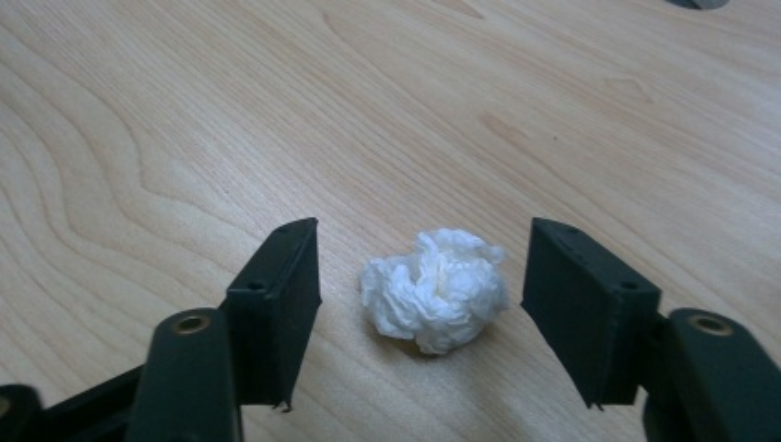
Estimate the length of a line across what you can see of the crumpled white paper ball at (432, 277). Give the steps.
Actual span ≈ 2.9 cm
Endpoints: (413, 243), (468, 341)
Apparent span = √((468 − 413)² + (341 − 243)²) = 112 px
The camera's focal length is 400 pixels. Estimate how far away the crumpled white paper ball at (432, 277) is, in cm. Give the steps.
Depth = focal length × actual span / apparent span = 400 × 2.9 / 112 = 10.4 cm
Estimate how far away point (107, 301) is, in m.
0.119
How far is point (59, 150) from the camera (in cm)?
14.4
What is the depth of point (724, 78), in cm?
17.7
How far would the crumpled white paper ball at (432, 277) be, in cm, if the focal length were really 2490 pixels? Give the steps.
Depth = focal length × actual span / apparent span = 2490 × 2.9 / 112 = 64.5 cm
